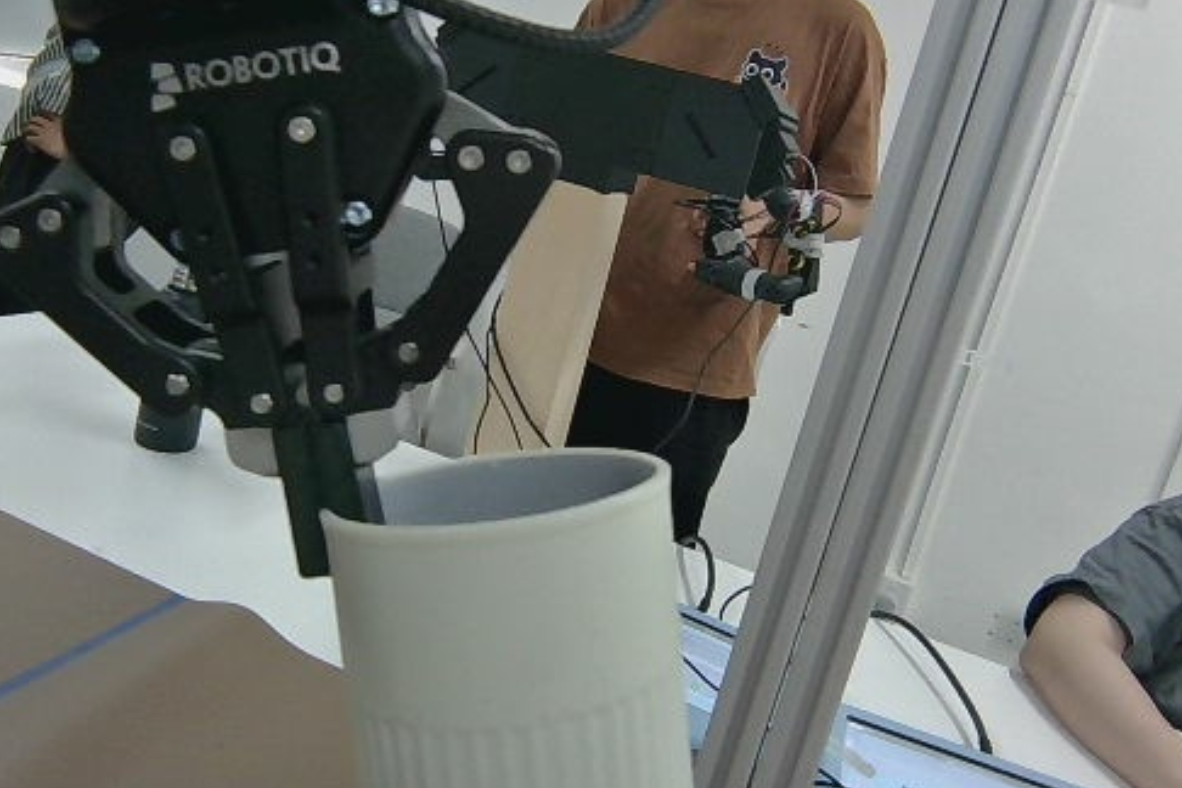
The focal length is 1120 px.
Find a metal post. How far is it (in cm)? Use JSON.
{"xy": [903, 356], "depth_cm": 56.0}
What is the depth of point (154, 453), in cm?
126.1
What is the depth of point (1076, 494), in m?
2.342
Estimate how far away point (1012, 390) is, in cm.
235.3
